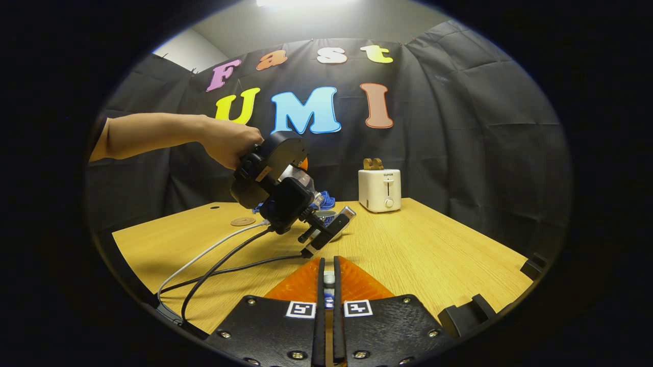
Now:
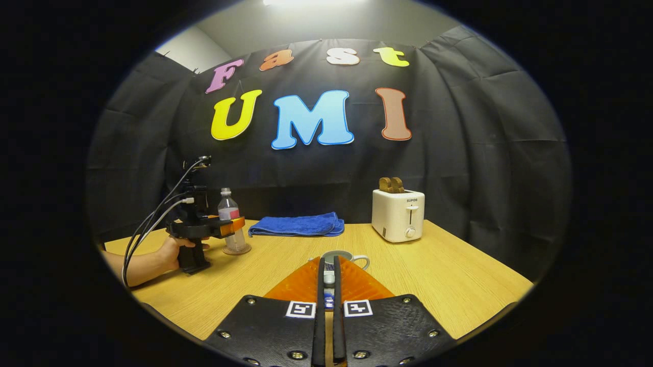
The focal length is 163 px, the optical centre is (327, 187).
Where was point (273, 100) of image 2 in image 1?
[270, 97]
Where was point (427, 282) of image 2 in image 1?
[401, 237]
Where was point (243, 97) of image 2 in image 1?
[242, 94]
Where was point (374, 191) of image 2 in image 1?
[359, 171]
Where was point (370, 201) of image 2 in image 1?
[356, 180]
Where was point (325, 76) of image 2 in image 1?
[316, 74]
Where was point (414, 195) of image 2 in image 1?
[390, 171]
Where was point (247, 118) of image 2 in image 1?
[247, 113]
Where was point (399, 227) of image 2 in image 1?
[379, 198]
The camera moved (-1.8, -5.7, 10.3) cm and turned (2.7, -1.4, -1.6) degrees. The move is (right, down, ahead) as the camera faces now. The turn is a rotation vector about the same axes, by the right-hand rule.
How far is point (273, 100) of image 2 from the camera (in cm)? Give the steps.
Match in image 1: (270, 97)
Lens distortion: too large to triangulate
Estimated depth: about 64.6 cm
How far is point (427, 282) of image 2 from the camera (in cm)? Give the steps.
Match in image 1: (401, 237)
Lens distortion: too large to triangulate
Estimated depth: about 22.0 cm
